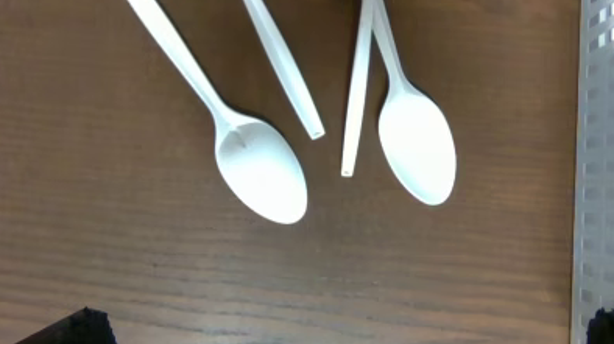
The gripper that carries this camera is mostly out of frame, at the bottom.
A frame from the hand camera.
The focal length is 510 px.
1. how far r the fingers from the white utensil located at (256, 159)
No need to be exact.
17 centimetres from the fingertips.
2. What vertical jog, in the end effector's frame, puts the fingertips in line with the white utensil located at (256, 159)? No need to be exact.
Move the gripper 4 centimetres down.
